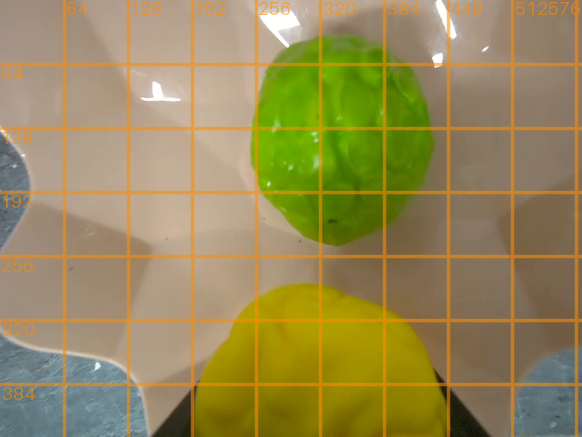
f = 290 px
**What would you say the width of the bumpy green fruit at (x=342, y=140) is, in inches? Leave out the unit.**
2.6

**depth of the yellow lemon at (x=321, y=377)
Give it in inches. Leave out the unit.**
2.6

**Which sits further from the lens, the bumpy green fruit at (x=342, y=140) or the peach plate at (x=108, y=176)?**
peach plate

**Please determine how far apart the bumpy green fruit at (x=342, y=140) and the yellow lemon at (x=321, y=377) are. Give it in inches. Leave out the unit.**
2.5

